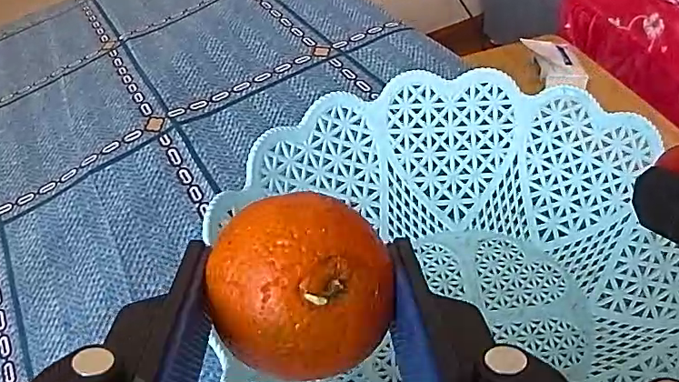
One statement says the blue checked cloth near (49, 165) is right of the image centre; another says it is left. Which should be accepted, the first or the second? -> the second
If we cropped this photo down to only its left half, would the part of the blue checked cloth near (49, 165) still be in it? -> yes
